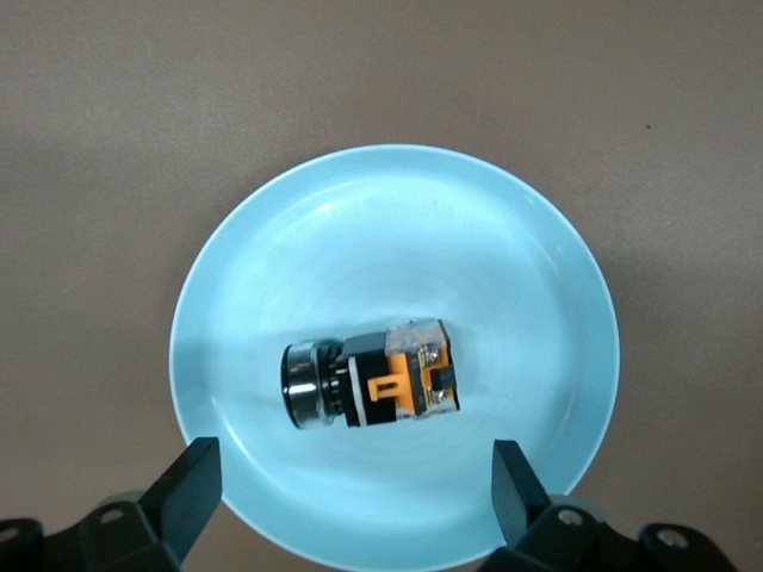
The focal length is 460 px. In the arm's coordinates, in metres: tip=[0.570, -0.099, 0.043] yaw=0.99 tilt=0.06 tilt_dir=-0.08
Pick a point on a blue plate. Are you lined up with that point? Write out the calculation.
Blue plate: at (394, 215)
Going straight down, the gripper lands at: (359, 409)
Offset right in the picture ≈ 0.016 m
Offset up in the picture ≈ 0.089 m
Picture right, in the arm's axes = (cos(yaw), sin(yaw)) = (cos(0.99), sin(0.99)) = (0.549, 0.836)
Picture up, in the arm's axes = (-sin(yaw), cos(yaw)) = (-0.836, 0.549)
Move = offset right × picture right + offset up × picture up = 0.016 × (0.549, 0.836) + 0.089 × (-0.836, 0.549) = (-0.066, 0.062) m
Target = tip + move = (0.570, -0.099) + (-0.066, 0.062) = (0.504, -0.037) m
Distance to move = √((-0.066)² + 0.062²) = 0.091 m
Lined up (within 0.02 m)? 0.091 ≥ 0.02, so no
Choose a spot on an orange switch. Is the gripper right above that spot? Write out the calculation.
Orange switch: at (372, 381)
Going straight down, the gripper lands at: (359, 409)
Offset right in the picture ≈ 0.005 m
Offset up in the picture ≈ 0.026 m
Picture right, in the arm's axes = (cos(yaw), sin(yaw)) = (cos(0.99), sin(0.99)) = (0.549, 0.836)
Picture up, in the arm's axes = (-sin(yaw), cos(yaw)) = (-0.836, 0.549)
Move = offset right × picture right + offset up × picture up = 0.005 × (0.549, 0.836) + 0.026 × (-0.836, 0.549) = (-0.019, 0.018) m
Target = tip + move = (0.570, -0.099) + (-0.019, 0.018) = (0.551, -0.081) m
Distance to move = √((-0.019)² + 0.018²) = 0.026 m
Lined up (within 0.02 m)? 0.026 ≥ 0.02, so no
